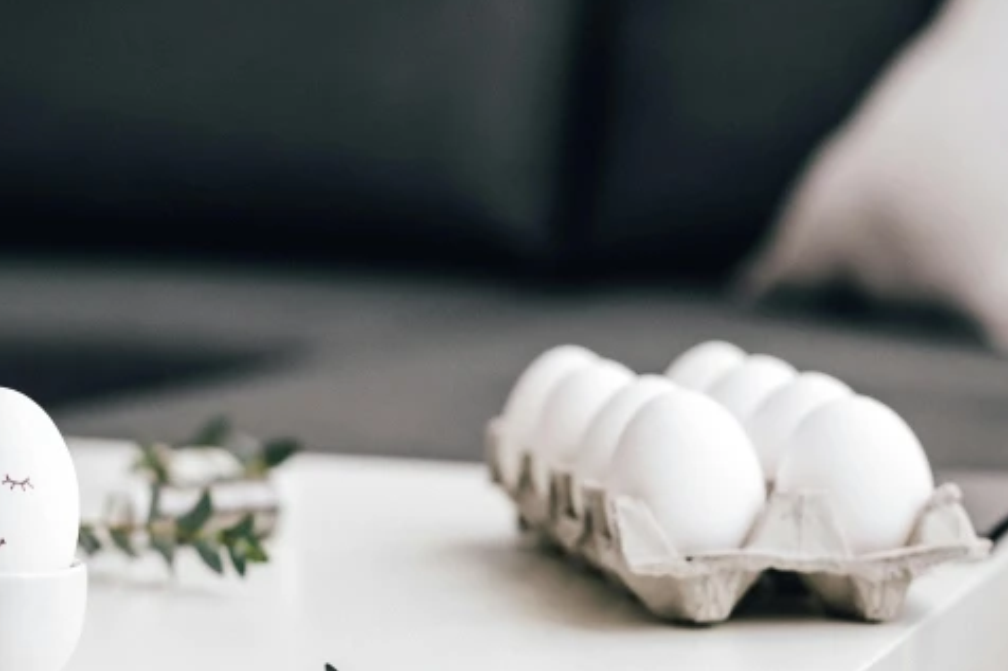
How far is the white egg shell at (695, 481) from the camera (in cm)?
108.3
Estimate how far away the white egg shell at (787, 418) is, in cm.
113.7
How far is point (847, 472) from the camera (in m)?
1.084
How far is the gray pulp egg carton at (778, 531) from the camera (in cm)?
107.2
